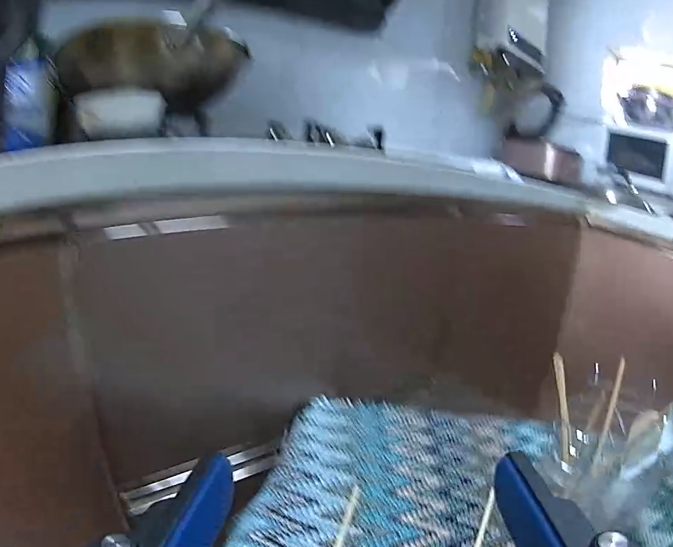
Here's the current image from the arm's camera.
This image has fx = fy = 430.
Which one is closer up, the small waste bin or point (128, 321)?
small waste bin not visible
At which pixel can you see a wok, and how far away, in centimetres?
(148, 61), 47.9 centimetres
